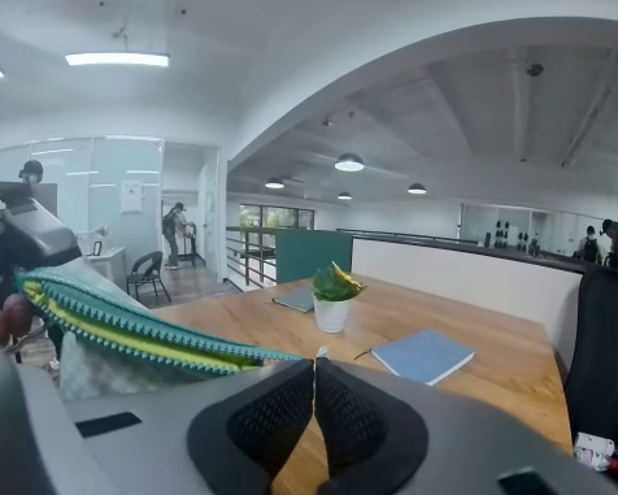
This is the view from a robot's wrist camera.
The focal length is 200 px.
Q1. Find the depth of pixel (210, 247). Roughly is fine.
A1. 11 ft

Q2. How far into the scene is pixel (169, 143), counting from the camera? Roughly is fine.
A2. 8 ft

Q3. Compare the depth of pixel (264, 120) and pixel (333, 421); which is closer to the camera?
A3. Pixel (333, 421)

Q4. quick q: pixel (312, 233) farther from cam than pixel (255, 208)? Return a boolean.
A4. False

